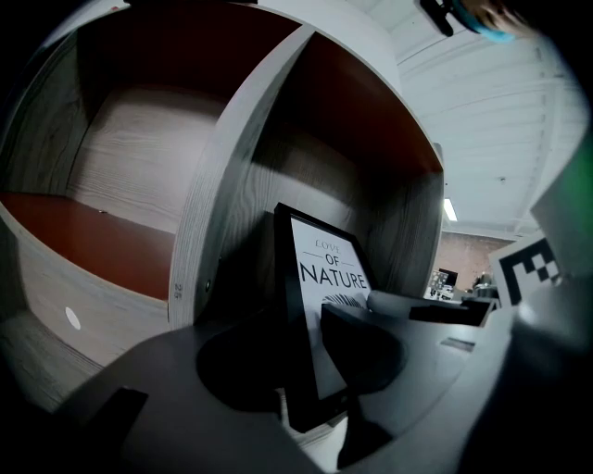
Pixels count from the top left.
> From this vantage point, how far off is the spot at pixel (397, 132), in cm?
13.7 cm
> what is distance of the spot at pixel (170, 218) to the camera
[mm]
138 mm
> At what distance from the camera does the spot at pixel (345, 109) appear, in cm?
13.4 cm
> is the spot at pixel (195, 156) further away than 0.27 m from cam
no
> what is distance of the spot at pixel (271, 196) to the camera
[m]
0.186 m
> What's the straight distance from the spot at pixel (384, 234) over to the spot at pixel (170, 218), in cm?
33.8 cm
